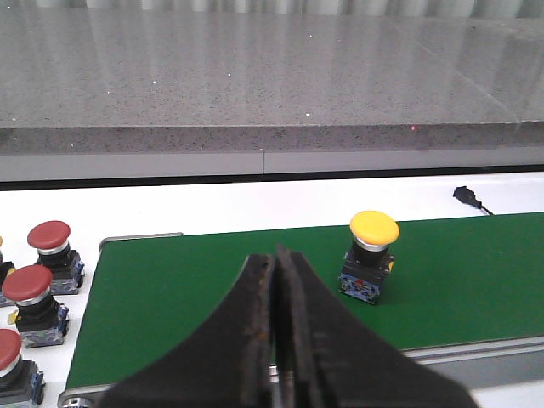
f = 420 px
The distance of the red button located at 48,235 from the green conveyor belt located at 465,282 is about 15.4 inches.
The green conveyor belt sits 15.0 inches from the camera.
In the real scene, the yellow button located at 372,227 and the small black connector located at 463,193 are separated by 13.2 inches, point to point.
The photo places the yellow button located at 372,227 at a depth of 13.0 inches.
